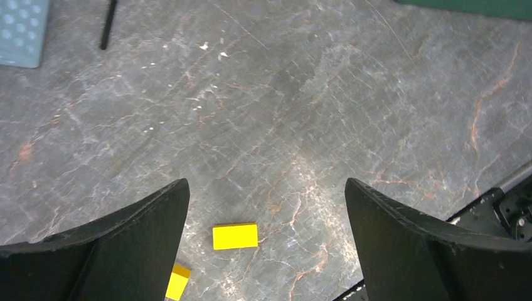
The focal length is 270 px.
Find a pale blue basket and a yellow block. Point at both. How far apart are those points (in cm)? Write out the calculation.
Pale blue basket: pixel (15, 29), depth ~ 27.0 cm
Yellow block: pixel (237, 235), depth ~ 31.0 cm
Offset across the image ~ 30.8 cm
Depth offset = 31.0 - 27.0 = 4.0 cm
Total distance = sqrt(offset across the image**2 + depth offset**2) = sqrt(30.8**2 + 4.0**2) = 31.1 cm
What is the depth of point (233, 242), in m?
0.308
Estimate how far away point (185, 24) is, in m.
0.329
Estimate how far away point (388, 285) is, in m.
0.096
